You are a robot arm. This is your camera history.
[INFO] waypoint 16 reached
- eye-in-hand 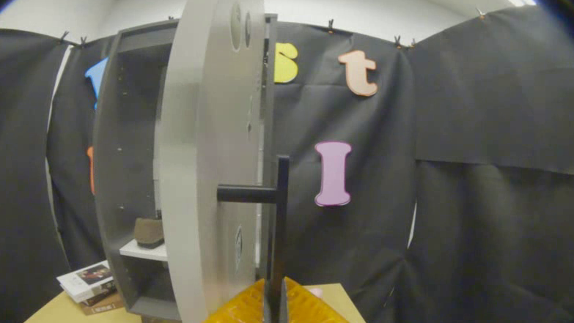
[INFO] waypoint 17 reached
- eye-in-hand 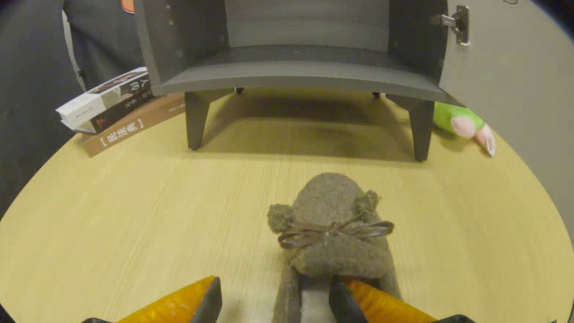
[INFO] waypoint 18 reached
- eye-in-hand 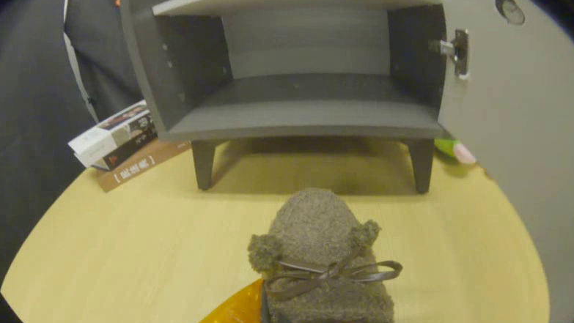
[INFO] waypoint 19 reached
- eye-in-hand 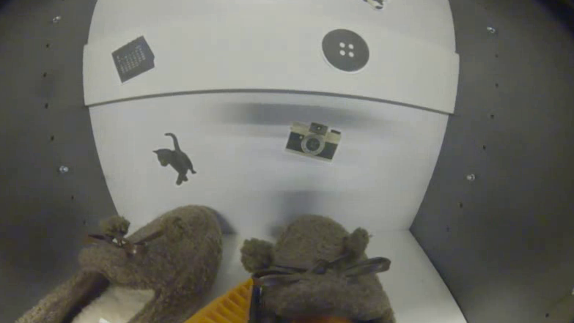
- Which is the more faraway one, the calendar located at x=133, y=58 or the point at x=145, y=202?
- The point at x=145, y=202.
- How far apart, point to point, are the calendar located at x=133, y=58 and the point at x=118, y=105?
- 5.1 centimeters.
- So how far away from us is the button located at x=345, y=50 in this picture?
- 16.9 centimeters.
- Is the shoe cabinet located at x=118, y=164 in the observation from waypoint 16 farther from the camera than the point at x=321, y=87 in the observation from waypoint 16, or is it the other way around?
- The point at x=321, y=87 in the observation from waypoint 16.
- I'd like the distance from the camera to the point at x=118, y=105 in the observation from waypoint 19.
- 17.0 centimeters.
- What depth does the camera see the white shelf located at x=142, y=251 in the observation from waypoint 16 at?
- 46.8 centimeters.
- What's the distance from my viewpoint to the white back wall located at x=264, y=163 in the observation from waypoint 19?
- 20.7 centimeters.
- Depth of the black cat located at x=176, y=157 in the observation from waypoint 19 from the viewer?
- 19.7 centimeters.
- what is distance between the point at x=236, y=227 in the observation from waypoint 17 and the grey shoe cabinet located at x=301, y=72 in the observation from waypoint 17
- 19.6 centimeters.
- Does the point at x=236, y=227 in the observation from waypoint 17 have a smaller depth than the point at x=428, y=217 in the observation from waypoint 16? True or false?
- True.
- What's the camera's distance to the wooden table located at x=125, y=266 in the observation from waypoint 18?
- 23.7 centimeters.
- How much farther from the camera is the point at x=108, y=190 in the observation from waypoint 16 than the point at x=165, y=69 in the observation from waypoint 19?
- 28.1 centimeters.
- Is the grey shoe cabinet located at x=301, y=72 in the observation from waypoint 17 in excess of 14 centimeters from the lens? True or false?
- True.
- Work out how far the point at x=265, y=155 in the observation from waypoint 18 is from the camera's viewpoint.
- 44.7 centimeters.
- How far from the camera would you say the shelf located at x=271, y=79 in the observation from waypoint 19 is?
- 17.6 centimeters.
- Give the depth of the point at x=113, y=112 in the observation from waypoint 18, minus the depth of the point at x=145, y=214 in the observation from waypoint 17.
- 51.9 centimeters.
